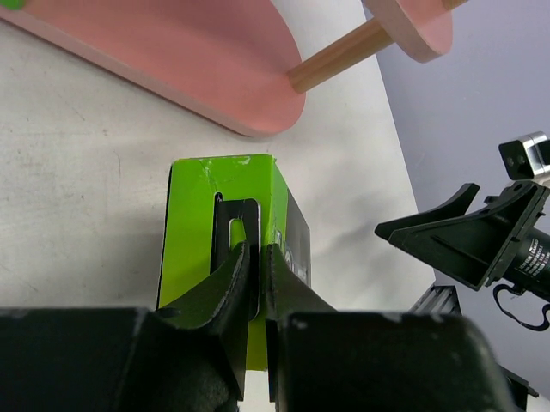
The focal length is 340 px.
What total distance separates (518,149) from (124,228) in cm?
36.3

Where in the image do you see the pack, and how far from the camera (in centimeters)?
(192, 245), 15.2 centimeters

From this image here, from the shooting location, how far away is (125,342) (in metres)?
0.032

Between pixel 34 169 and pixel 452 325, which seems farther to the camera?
pixel 34 169

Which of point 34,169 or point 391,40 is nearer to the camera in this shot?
point 34,169

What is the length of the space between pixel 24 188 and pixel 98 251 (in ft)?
0.195

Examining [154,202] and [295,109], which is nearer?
[154,202]

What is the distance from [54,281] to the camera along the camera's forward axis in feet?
0.693

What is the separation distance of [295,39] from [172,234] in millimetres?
402

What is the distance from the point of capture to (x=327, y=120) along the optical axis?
484mm

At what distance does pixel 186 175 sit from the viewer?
0.159 metres

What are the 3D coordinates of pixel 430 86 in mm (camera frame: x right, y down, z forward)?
(309, -243, 657)

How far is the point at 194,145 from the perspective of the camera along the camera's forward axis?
1.014 ft

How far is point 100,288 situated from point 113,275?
1.3 cm

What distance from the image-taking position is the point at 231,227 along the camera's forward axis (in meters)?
0.150

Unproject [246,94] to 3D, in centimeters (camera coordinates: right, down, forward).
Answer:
(-2.6, -11.2, 32.8)

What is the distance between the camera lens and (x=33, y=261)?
0.205 meters

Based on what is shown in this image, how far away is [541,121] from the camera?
557 millimetres
